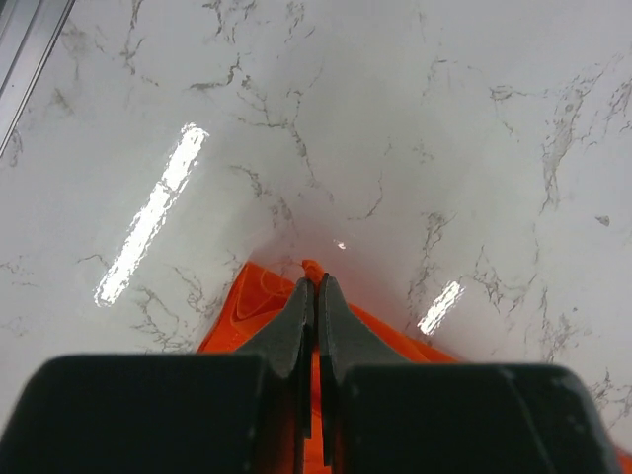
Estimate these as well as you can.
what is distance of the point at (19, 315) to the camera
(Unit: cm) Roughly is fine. About 19 cm from the camera.
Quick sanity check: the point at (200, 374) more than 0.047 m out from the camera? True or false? False.
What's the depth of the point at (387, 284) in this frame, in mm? Estimated at 223 mm.
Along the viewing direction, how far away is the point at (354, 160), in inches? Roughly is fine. Maybe 8 in.
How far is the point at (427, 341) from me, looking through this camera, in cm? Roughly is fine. Somewhere near 24 cm.
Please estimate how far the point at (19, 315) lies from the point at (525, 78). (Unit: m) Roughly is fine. Looks like 0.28 m.
